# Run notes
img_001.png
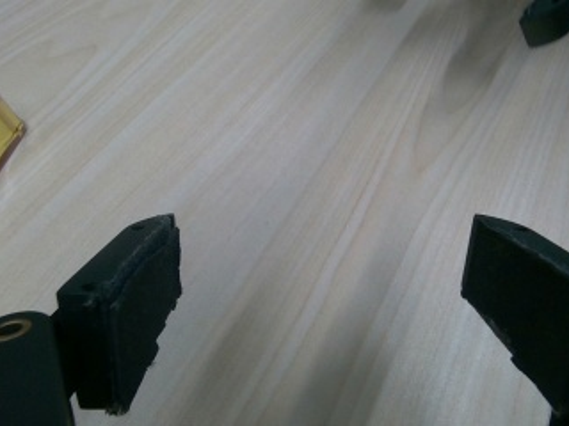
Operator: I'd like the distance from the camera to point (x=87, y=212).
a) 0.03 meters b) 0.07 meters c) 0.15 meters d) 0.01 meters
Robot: c
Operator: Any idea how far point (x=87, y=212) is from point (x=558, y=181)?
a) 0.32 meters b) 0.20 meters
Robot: b
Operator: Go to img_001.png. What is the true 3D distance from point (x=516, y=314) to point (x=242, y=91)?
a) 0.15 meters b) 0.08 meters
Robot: a
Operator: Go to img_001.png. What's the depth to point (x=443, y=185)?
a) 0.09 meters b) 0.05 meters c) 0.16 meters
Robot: c
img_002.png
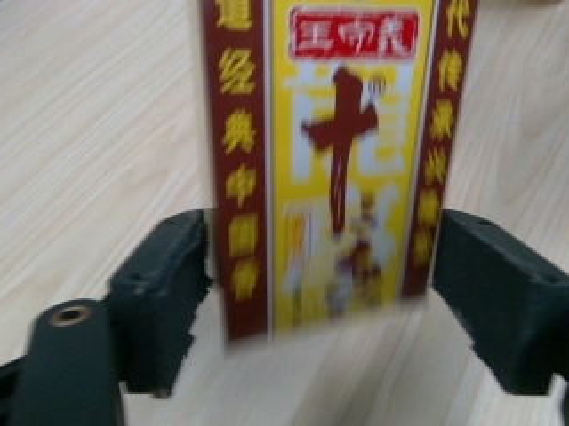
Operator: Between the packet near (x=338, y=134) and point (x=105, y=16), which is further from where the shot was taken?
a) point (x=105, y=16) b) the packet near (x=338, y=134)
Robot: a
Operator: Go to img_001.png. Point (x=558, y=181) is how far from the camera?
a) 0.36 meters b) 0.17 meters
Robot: b
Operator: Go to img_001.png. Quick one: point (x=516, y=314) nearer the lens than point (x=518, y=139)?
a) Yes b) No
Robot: a
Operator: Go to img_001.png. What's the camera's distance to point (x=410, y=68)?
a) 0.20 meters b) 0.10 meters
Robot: a
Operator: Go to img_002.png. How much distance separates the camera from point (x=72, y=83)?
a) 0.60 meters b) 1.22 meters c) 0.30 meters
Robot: c
